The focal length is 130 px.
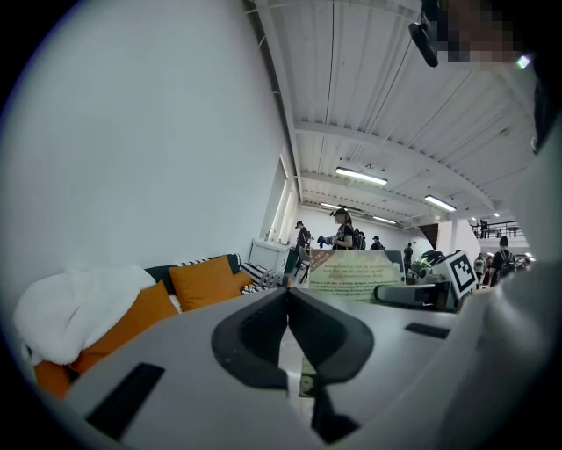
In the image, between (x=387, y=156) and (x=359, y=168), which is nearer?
(x=387, y=156)

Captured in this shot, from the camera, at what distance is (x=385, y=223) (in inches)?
187.24

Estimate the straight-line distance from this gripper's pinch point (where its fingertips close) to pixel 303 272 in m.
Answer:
3.658

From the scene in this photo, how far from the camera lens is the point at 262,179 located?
1.769 metres

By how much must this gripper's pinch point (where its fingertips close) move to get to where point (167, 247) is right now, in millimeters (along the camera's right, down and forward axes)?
(-687, 82, 511)

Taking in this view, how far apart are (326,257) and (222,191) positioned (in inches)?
42.12

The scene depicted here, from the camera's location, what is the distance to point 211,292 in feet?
2.411

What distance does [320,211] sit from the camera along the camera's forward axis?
514.3cm

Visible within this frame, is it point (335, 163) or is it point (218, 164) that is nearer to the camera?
point (218, 164)

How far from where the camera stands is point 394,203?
3.890 meters

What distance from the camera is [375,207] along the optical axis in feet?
15.018

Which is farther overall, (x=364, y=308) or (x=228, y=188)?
(x=228, y=188)

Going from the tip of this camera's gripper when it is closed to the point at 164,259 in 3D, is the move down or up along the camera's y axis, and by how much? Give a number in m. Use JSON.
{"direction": "down", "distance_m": 0.154}

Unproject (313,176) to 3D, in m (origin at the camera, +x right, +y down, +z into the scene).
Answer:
(0.876, -1.431, 3.767)

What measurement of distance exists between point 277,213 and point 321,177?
1687 mm

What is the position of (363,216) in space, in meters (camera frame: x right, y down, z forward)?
(3.281, -0.309, 4.928)

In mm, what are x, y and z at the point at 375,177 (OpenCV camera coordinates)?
(1953, -1005, 2407)

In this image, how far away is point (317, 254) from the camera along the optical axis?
0.703 ft

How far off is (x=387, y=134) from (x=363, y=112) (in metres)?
0.596

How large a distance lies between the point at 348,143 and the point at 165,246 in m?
2.991

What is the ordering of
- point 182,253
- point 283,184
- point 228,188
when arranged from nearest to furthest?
point 182,253, point 228,188, point 283,184

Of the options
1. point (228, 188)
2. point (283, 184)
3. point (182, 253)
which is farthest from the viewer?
point (283, 184)

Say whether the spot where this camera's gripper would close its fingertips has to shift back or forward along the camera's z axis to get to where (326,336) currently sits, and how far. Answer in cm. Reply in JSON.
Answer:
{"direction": "back", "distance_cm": 4.7}

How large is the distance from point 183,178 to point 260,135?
1133mm

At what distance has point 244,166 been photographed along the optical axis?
4.154 feet

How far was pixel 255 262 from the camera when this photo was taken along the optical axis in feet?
6.054

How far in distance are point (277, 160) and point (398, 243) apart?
569.1cm
